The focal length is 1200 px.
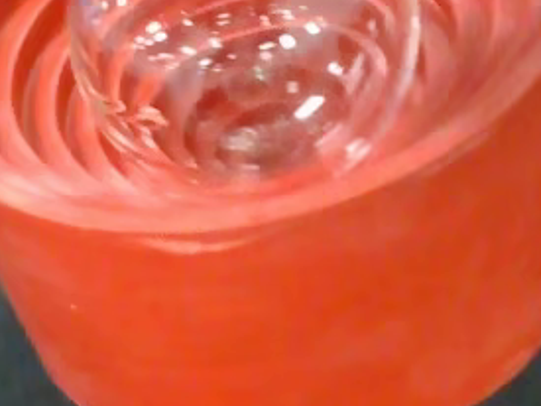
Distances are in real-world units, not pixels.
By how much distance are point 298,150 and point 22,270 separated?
4.1 centimetres

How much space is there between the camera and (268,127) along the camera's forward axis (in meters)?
0.166

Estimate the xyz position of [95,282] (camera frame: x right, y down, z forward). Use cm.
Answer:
(-2.1, 1.0, 14.5)

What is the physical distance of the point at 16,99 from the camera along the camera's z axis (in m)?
0.174

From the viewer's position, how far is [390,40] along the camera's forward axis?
164 millimetres

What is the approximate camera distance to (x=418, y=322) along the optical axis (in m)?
0.151

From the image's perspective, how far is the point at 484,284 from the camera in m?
0.154

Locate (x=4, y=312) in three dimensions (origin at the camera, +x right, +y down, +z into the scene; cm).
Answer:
(-4.4, 1.8, 19.8)

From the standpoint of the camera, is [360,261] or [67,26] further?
[67,26]

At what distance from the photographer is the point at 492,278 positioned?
0.507 ft

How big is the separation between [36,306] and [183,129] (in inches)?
1.25

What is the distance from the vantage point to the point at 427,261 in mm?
145

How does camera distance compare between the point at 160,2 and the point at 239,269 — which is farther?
the point at 160,2

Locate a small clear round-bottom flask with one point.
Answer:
(246,14)

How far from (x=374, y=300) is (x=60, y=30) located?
2.84 inches

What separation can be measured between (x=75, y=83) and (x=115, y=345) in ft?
0.158

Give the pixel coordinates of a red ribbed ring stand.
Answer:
(315, 280)

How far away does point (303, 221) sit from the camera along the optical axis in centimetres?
13.4
